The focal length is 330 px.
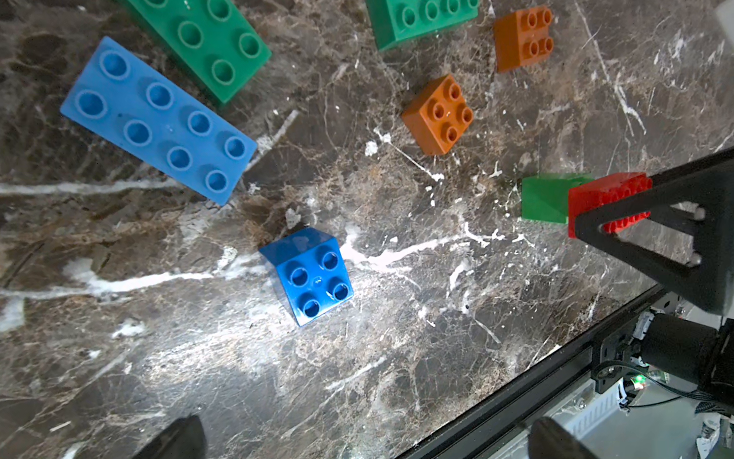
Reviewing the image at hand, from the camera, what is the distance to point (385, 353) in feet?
0.768

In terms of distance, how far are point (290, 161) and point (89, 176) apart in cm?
8.8

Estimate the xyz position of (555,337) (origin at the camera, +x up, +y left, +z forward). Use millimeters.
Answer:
(-104, -194, 340)

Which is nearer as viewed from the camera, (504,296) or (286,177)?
(286,177)

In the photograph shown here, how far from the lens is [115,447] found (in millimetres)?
158

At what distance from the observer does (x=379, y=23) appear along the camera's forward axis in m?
0.191

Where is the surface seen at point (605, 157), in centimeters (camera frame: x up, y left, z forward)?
(6.6, -23.6, 33.7)

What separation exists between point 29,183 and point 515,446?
40.6 cm

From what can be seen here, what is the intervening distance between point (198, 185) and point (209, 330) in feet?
0.243

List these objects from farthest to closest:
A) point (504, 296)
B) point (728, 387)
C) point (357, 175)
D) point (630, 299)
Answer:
point (630, 299) > point (728, 387) > point (504, 296) > point (357, 175)

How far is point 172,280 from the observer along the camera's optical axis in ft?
0.530

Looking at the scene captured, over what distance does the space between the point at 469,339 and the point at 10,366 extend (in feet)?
0.907

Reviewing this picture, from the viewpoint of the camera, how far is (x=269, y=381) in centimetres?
19.3

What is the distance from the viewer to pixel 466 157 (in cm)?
24.6

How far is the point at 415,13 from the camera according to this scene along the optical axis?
0.601 ft

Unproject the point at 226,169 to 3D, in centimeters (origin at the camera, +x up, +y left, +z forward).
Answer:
(2.5, 6.3, 15.0)

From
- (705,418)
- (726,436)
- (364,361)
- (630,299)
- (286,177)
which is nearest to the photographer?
(286,177)

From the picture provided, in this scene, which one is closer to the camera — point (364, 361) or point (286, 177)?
point (286, 177)

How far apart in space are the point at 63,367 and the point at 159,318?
4.1cm

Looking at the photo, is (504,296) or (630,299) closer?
(504,296)

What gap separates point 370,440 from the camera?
238mm

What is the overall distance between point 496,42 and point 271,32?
16.1 cm

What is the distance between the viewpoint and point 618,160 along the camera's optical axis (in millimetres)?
350
